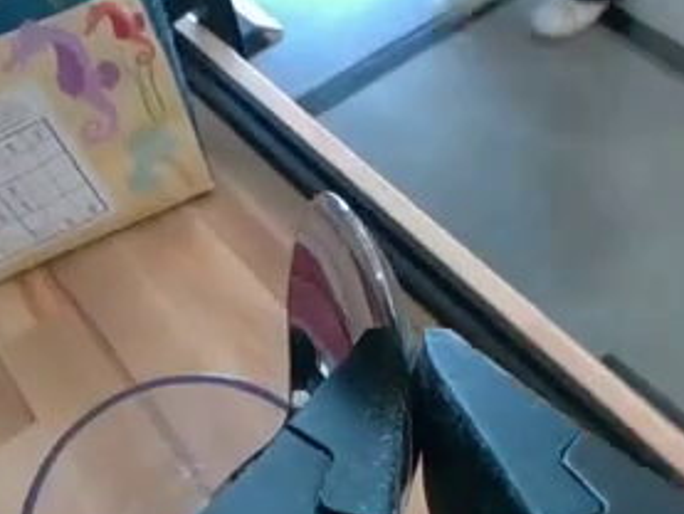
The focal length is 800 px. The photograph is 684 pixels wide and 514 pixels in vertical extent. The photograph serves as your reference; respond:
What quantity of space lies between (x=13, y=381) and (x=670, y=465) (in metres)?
0.323

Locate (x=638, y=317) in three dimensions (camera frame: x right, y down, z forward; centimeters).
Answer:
(50.4, 10.2, 137.2)

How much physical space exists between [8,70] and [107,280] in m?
0.138

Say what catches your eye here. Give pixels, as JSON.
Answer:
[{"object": "orange-handled spoon", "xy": [332, 290]}]

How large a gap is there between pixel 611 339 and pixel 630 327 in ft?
0.138

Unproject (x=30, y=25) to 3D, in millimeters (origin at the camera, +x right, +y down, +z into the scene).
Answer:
(-134, -99, 345)

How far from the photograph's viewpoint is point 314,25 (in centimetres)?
191.4

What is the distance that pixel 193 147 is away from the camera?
17.63 inches

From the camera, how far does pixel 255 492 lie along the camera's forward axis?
6.5 cm

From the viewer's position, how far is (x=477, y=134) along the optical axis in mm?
1651

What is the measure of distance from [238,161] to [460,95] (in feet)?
4.256

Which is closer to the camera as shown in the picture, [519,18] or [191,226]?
[191,226]

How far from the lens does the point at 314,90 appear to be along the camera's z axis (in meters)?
1.785

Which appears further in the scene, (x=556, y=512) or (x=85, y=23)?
(x=85, y=23)

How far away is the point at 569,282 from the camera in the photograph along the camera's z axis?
1.429 m

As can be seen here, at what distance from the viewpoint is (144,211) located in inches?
18.24

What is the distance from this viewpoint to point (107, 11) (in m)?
0.357
